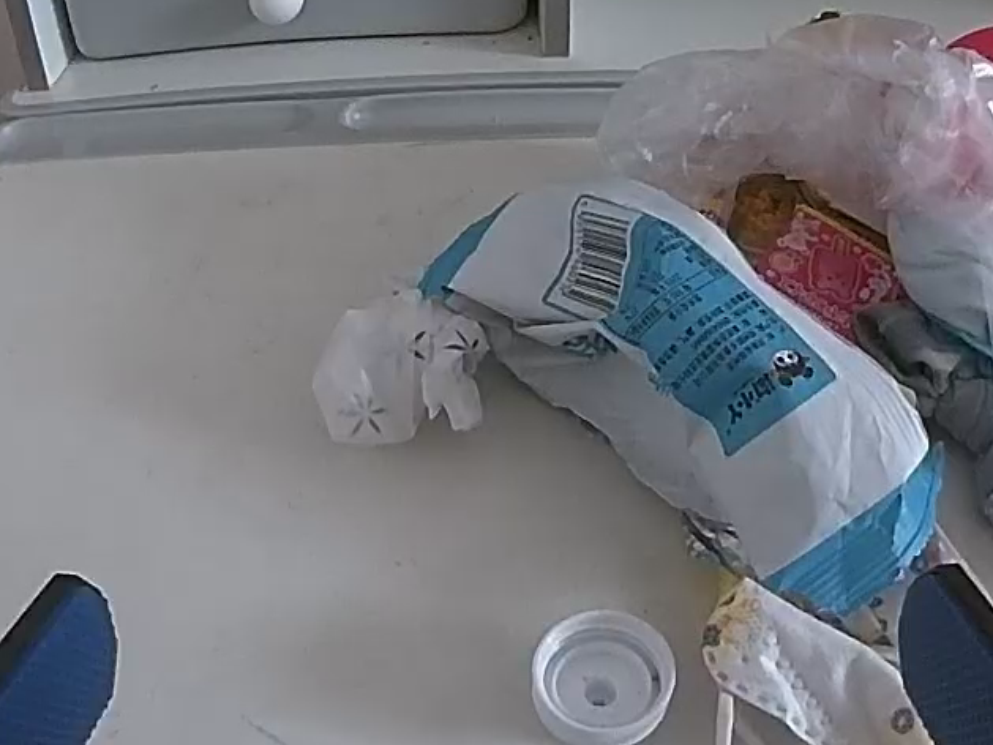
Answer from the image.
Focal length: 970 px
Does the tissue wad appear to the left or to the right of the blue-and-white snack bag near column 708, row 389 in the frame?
left
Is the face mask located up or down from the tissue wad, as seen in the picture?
down
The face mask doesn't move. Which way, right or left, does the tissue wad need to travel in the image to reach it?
right
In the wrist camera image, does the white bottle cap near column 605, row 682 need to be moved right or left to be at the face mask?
right
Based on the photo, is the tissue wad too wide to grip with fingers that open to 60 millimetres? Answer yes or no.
no
